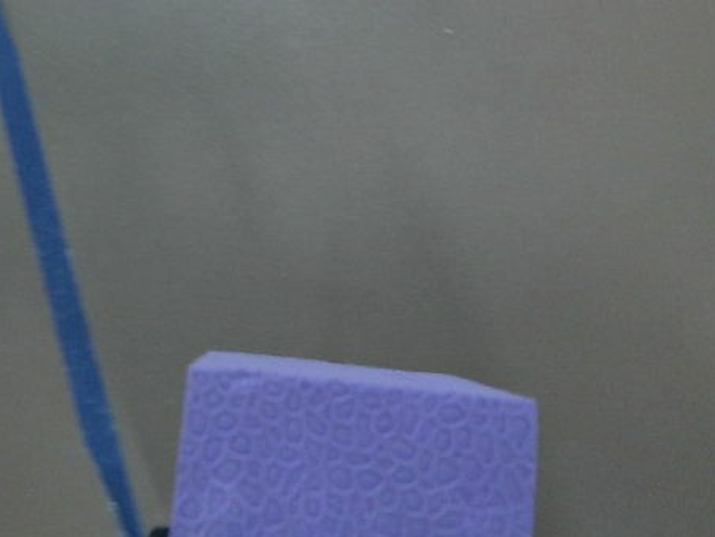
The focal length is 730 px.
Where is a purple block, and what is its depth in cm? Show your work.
Position in the image: (305, 452)
Opposite edges: (180, 449), (536, 449)
Apparent span = 536 - 180 = 356 px
True span ≈ 6.2 cm
Depth = focal length × true span / apparent span = 730 × 6.2 / 356 = 12.7 cm
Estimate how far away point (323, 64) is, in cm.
23.7
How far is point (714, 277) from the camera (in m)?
0.215
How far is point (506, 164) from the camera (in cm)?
22.6
